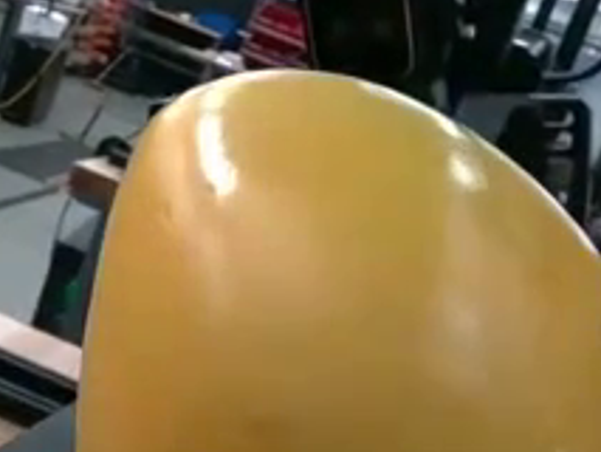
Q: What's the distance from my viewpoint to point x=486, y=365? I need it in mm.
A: Estimated at 73 millimetres.
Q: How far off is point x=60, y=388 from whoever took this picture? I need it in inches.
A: Approximately 28.6 inches.
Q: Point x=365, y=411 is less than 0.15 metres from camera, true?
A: yes
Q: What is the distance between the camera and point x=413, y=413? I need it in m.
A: Its depth is about 0.070 metres.
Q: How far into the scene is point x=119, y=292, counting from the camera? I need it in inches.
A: Roughly 3.2 inches.
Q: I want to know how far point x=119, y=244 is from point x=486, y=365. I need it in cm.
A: Around 3.6 centimetres.
